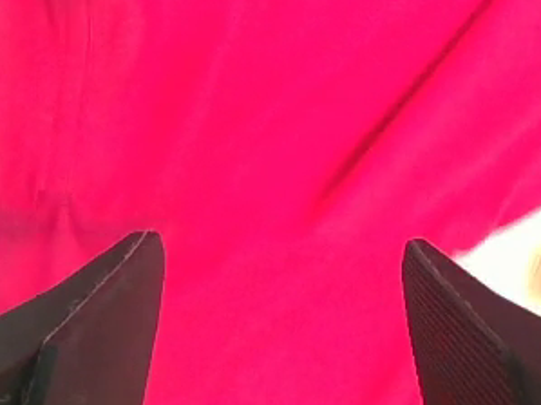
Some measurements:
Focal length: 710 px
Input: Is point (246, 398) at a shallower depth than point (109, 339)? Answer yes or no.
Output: No
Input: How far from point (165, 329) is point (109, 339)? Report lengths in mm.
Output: Roughly 142 mm
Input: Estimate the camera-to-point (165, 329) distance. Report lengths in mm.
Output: Roughly 252 mm
